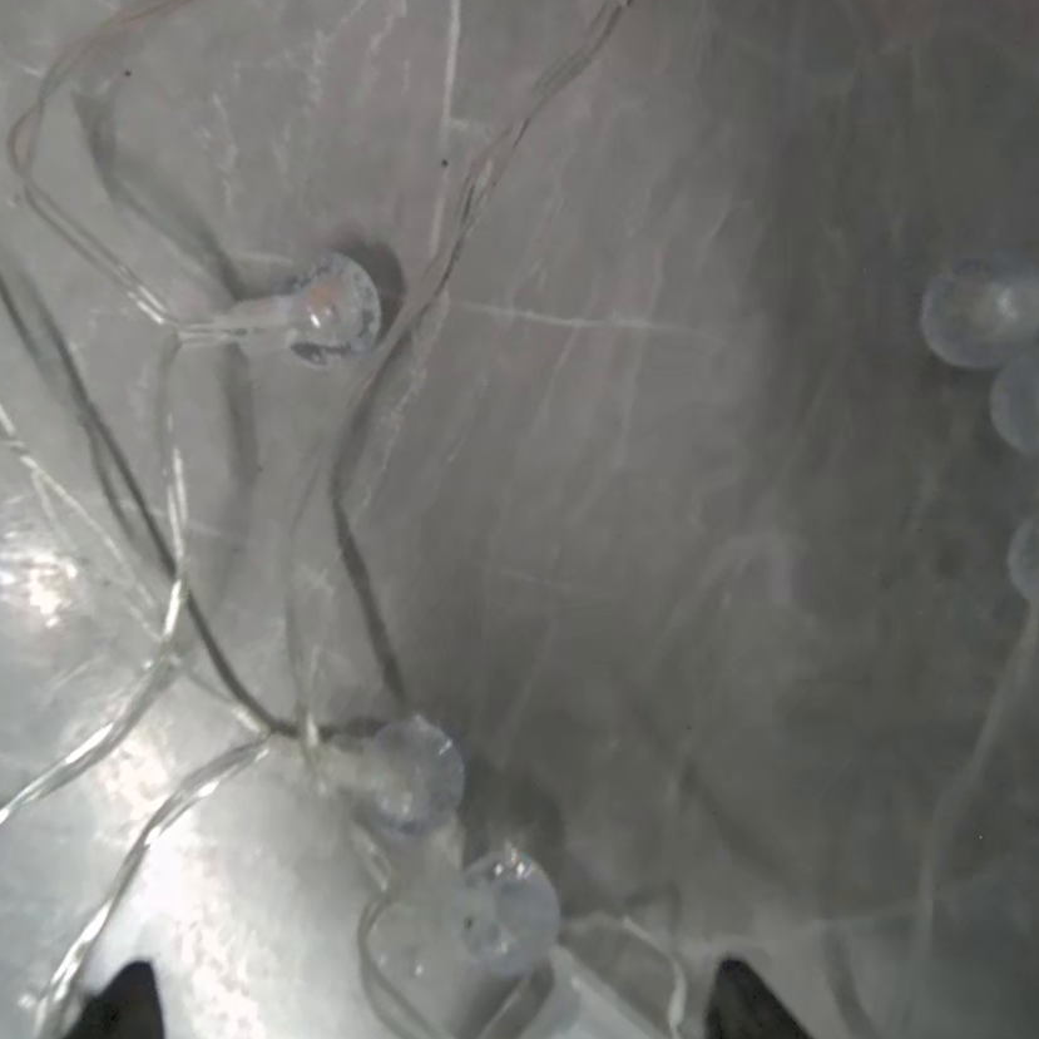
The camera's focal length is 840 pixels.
Estimate how far from the lens the bulb at column 500, row 906 is. Answer: I'd estimate 13.8 centimeters.
How wide is the bulb at column 500, row 906, for grasping purposes? Answer: 1.8 centimeters
